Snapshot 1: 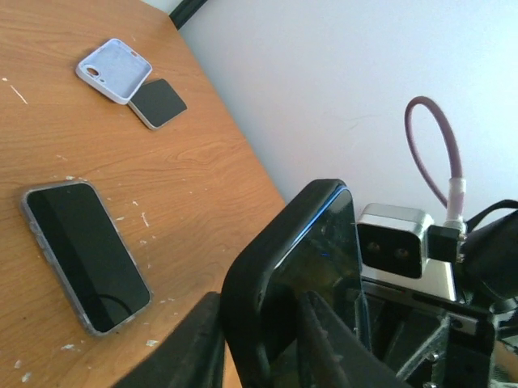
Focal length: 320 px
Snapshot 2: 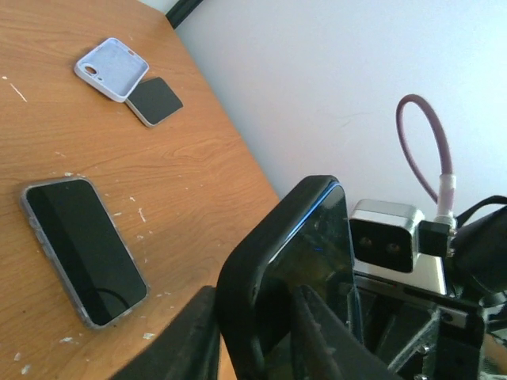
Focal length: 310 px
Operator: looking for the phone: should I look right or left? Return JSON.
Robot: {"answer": "left"}
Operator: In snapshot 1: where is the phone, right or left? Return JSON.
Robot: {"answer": "left"}
